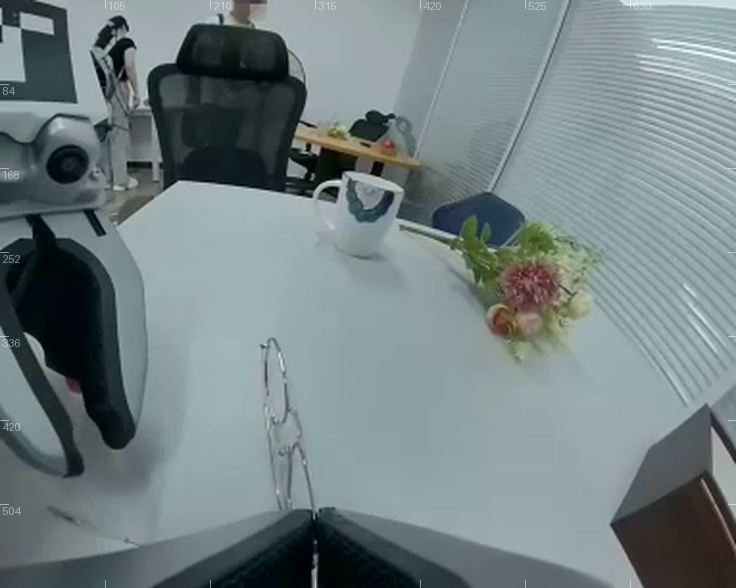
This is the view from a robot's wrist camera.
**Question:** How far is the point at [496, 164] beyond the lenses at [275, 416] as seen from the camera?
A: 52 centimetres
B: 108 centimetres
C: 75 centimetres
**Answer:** B

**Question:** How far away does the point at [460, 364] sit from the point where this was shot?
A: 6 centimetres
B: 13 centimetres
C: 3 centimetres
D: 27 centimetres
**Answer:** D

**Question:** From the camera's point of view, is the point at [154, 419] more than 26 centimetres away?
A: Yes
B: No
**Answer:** B

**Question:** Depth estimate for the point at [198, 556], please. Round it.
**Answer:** 4 centimetres

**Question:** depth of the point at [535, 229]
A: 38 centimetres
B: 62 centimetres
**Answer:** A

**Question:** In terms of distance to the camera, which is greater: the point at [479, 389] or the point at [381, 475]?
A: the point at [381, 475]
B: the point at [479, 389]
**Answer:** B

